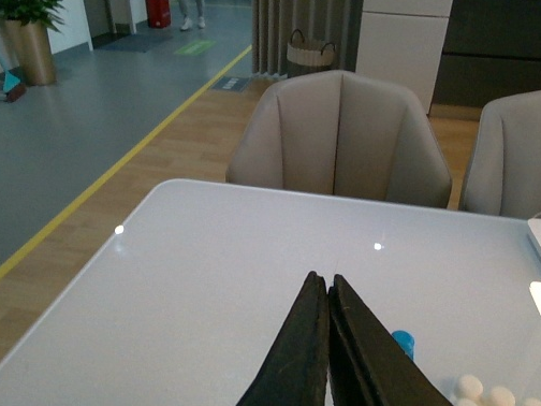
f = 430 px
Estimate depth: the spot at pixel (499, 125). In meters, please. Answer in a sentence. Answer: The spot at pixel (499, 125) appears at a camera distance of 0.807 m.
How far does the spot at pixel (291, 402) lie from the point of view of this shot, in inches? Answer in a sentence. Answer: Seen from the camera, the spot at pixel (291, 402) lies at a depth of 2.5 in.
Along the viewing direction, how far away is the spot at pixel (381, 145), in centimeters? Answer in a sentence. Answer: Looking through the camera, the spot at pixel (381, 145) is about 86.9 cm away.
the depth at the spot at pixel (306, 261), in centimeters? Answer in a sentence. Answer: The estimated depth of the spot at pixel (306, 261) from the camera is 68.9 cm.
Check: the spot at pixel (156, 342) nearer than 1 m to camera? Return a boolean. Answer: True
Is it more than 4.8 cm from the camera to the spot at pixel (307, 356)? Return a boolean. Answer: True
